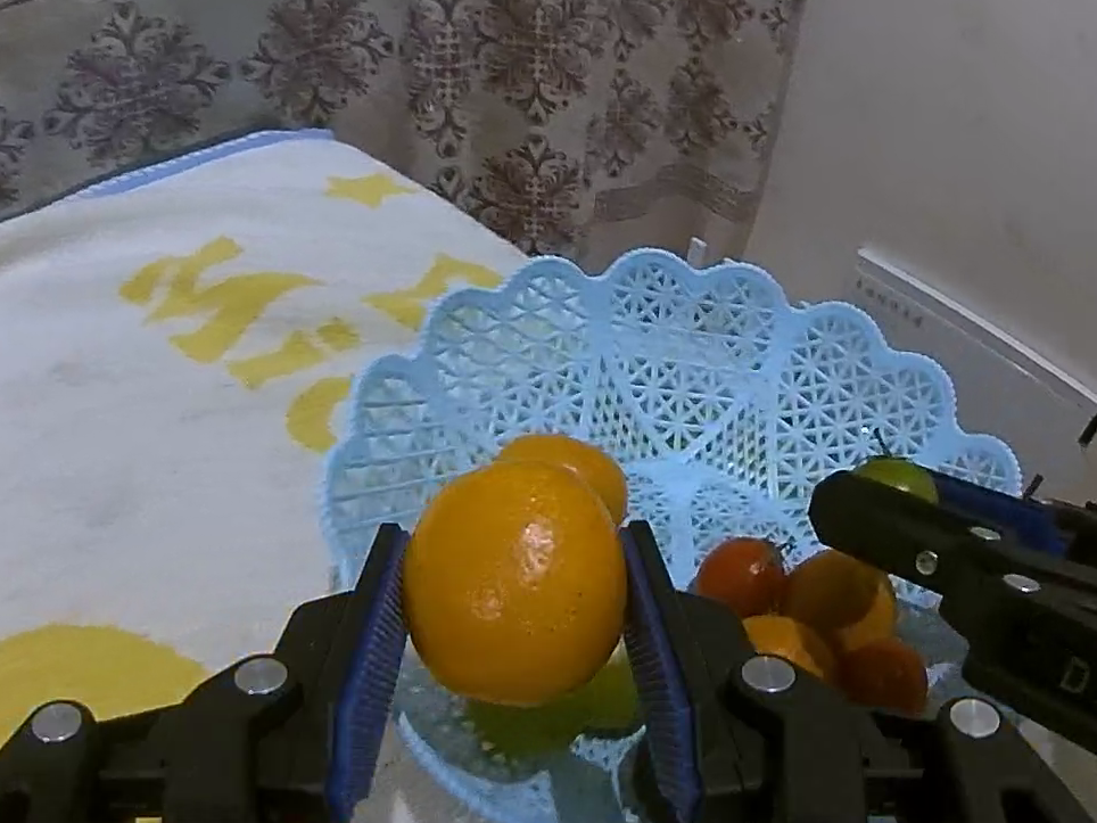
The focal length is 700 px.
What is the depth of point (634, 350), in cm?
26.3
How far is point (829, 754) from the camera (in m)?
0.06
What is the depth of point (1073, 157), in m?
0.60
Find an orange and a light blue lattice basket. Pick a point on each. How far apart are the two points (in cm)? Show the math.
Orange: pixel (511, 575), depth ≈ 10.0 cm
Light blue lattice basket: pixel (726, 395), depth ≈ 26.2 cm
Difference across the image ≈ 8.5 cm
Depth difference = 26.2 - 10.0 = 16.2 cm
Distance = √(difference across the image² + depth difference²) = √(8.5² + 16.2²) = 18.3 cm
